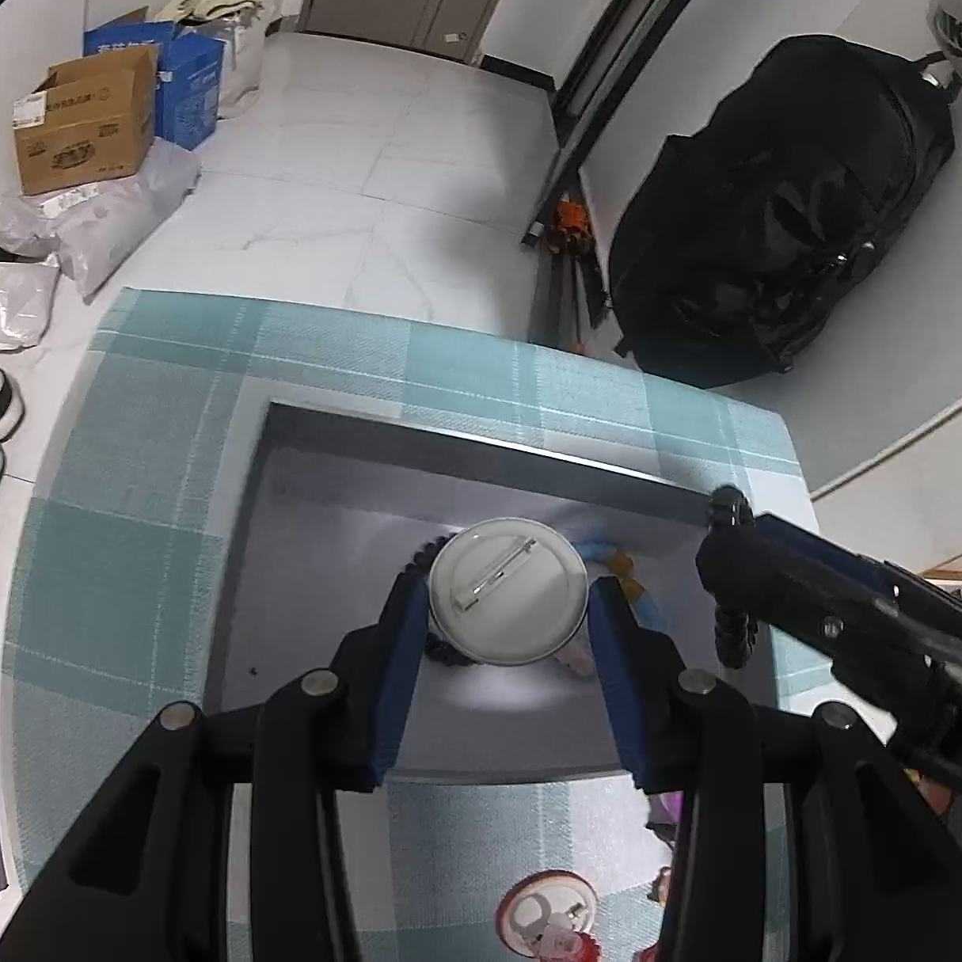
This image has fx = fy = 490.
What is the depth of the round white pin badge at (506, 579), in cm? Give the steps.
Physical span ~ 4.0 cm
Opposite edges: (502, 517), (514, 667)
Apparent span = sqrt((514 - 502)**2 + (667 - 517)**2) = 150 px
Depth = focal length * physical span / apparent span = 490 * 4.0 / 150 = 13.1 cm
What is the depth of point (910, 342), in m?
0.322
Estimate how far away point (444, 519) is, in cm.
19.0
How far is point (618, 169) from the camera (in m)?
0.937
